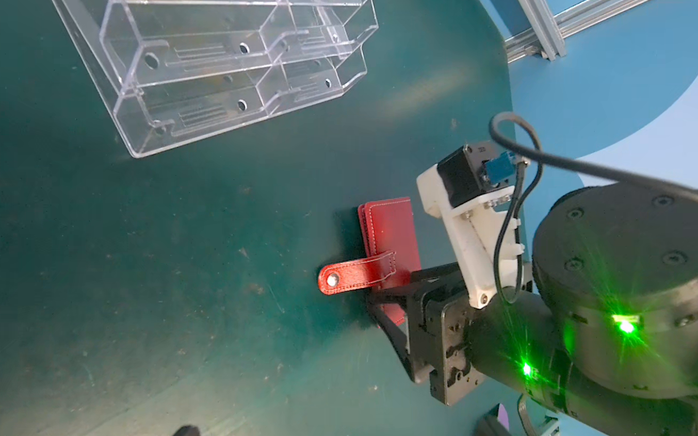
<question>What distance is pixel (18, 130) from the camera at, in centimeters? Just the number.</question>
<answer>15</answer>
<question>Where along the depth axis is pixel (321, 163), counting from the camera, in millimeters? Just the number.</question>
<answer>283</answer>
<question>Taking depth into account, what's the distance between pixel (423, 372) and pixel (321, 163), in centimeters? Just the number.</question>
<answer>16</answer>
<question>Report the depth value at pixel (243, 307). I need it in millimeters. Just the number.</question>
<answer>215</answer>
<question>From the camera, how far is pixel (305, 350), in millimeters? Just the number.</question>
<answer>244</answer>
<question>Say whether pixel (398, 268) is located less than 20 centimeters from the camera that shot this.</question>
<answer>No</answer>
